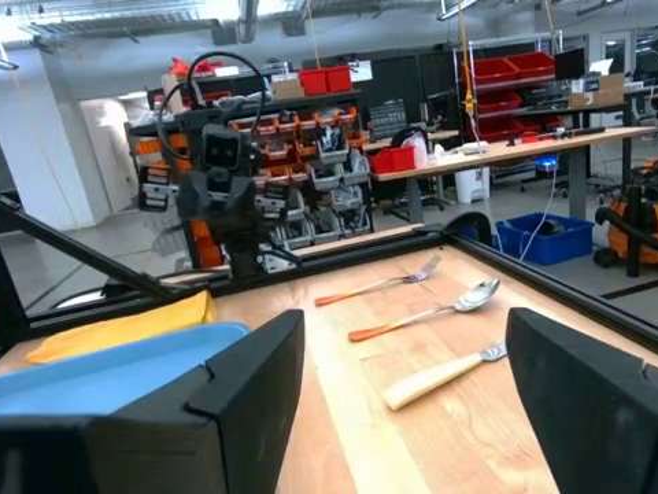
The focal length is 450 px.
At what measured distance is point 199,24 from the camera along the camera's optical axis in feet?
16.146

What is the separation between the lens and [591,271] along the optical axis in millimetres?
2434

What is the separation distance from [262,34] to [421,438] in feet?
17.214

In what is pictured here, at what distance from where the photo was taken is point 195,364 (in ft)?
1.723

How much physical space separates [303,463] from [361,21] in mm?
5204

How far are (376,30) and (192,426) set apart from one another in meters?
5.375

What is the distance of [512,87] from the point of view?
11.621 feet

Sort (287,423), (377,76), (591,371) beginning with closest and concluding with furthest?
1. (591,371)
2. (287,423)
3. (377,76)

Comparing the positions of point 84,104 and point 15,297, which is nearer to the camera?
point 15,297

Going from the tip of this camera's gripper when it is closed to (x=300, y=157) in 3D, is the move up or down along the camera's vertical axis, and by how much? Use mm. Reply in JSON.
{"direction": "up", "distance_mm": 475}

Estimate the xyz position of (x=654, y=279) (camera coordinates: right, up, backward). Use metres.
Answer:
(1.710, -0.169, -2.197)

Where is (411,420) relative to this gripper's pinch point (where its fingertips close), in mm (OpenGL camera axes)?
(52, -128, -264)

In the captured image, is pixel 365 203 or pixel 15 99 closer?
pixel 365 203

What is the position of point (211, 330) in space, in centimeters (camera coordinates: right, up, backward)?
(-14.5, -10.3, -56.5)

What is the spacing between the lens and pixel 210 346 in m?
0.555

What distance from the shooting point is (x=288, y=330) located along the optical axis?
0.299ft

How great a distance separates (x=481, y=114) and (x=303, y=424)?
341.5cm

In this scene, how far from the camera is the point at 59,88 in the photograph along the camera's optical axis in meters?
4.976

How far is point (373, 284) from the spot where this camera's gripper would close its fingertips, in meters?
0.567

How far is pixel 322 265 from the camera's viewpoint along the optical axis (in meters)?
0.782

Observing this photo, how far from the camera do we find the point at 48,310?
2.510 feet

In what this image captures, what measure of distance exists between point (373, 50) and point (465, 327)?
16.232 feet

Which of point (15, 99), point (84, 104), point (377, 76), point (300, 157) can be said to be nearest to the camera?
point (300, 157)

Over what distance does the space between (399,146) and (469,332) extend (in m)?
2.083

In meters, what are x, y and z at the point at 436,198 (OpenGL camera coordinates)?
(1.033, 0.465, -4.186)

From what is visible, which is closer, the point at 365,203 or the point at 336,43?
the point at 365,203

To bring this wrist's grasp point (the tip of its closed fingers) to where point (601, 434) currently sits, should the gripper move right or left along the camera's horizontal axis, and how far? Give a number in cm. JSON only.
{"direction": "right", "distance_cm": 2.5}
